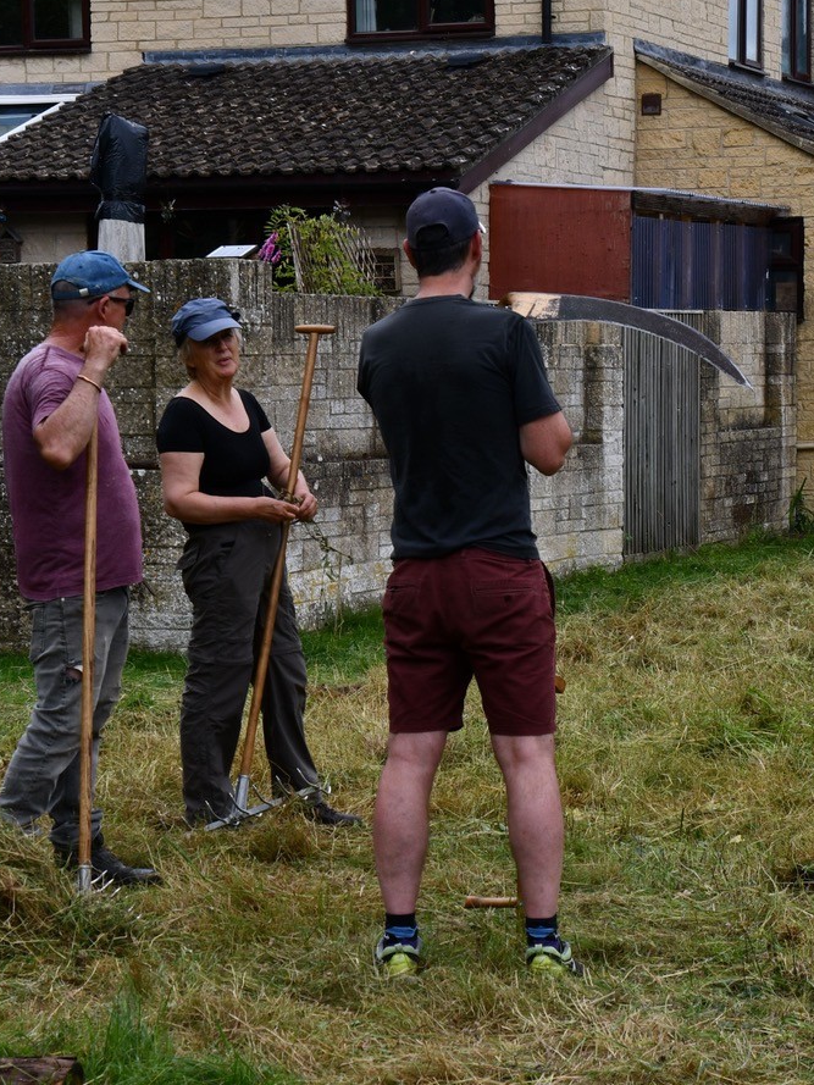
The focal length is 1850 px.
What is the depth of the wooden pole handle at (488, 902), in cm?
510.9
